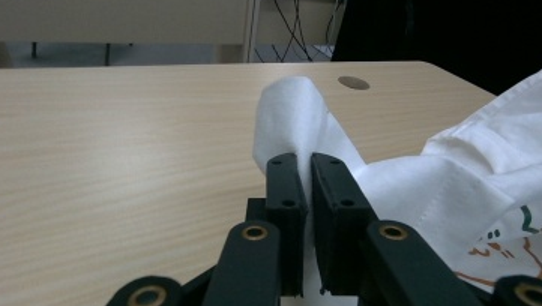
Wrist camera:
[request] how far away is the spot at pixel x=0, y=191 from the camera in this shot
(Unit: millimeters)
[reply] 232 millimeters or so.
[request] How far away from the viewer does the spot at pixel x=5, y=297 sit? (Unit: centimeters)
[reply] I'd say 17.4 centimeters.
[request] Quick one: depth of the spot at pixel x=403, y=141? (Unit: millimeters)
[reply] Estimated at 379 millimeters.
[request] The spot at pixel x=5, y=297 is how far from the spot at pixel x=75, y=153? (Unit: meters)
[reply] I get 0.130 meters.
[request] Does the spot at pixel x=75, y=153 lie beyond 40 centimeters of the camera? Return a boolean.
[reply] false
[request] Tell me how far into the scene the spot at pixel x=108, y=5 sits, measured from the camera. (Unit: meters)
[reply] Somewhere near 1.377 meters.
